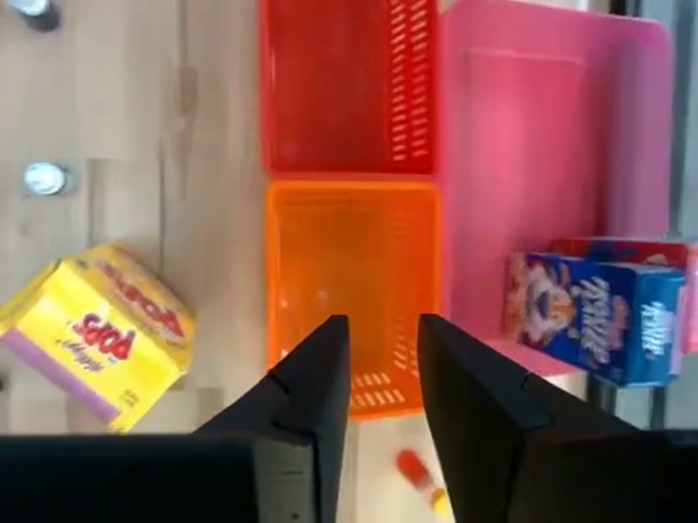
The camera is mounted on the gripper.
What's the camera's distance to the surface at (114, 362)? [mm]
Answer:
I'd estimate 196 millimetres.
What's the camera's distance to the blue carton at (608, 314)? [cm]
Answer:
I'd say 29.5 centimetres.
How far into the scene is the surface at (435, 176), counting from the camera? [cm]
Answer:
The depth is 30.4 centimetres.
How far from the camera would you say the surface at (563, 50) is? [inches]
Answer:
It's roughly 14.8 inches from the lens.
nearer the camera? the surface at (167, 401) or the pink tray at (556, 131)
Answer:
The surface at (167, 401) is nearer.
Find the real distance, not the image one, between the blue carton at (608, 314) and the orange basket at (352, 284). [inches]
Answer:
Looks like 6.8 inches.
